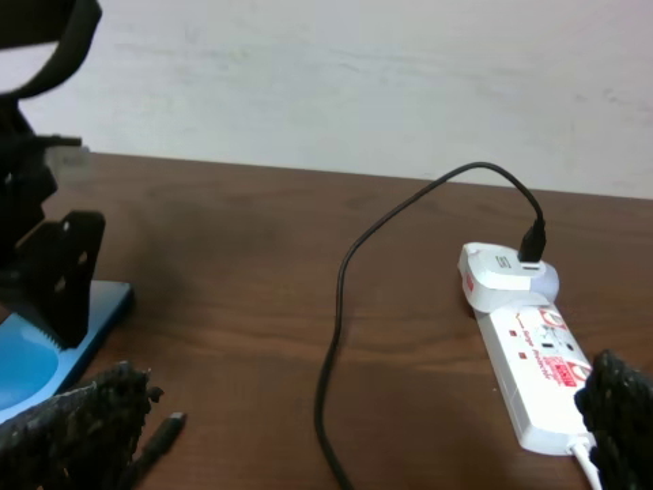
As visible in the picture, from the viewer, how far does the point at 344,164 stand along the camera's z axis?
1.955ft

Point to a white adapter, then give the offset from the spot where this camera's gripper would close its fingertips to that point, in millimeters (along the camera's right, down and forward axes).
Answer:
[506, 271], offset (138, -13, 249)

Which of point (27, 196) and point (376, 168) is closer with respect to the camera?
point (27, 196)

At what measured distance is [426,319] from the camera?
0.36m

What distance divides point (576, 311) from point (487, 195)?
0.756 feet

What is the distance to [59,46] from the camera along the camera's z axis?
0.21 meters

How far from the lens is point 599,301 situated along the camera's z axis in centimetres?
38.4

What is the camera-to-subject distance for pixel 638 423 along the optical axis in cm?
7.2

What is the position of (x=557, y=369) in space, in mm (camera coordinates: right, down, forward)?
(154, 83, 284)

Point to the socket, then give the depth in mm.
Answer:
(536, 357), 293 mm

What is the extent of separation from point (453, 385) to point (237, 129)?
1.409ft

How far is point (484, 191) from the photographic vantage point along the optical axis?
57.4 cm

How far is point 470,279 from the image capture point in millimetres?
356

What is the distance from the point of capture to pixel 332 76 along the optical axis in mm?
540

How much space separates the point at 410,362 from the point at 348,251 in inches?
5.93

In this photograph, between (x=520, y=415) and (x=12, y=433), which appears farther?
(x=520, y=415)

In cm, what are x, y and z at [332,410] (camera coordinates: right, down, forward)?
(0.4, 10.6, 28.3)

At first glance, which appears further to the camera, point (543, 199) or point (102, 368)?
point (543, 199)

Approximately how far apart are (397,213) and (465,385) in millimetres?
244
